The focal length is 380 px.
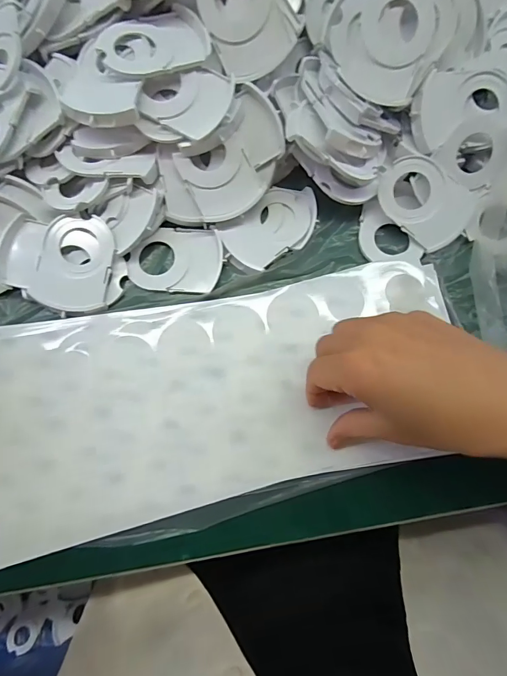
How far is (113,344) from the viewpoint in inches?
11.11

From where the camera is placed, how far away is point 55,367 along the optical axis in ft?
0.92

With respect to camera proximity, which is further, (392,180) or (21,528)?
(392,180)

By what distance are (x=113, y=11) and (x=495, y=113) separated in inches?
11.95

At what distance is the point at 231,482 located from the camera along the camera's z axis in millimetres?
263

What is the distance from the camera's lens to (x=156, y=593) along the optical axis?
36.5cm

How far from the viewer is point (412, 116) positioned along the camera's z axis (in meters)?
0.29

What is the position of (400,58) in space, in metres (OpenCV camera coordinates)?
(0.110, -0.208, 0.271)

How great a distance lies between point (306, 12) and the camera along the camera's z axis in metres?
0.28

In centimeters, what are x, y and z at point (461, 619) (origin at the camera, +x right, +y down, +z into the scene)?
(14.3, 19.3, 27.0)

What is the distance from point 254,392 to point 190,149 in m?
0.19

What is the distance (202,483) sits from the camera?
0.27 m

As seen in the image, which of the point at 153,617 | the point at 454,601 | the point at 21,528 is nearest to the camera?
the point at 21,528

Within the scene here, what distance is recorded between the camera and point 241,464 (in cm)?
26.4

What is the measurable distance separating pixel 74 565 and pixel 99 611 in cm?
15.2

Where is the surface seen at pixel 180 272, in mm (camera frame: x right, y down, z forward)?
(-60, -54, 304)

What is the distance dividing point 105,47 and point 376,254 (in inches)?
10.00

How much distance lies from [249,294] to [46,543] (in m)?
0.22

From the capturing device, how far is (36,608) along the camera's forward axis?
74.2 centimetres

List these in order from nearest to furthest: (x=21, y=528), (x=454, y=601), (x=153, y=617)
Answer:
(x=21, y=528) → (x=454, y=601) → (x=153, y=617)

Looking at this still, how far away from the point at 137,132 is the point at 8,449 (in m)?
0.25

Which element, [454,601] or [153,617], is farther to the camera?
[153,617]
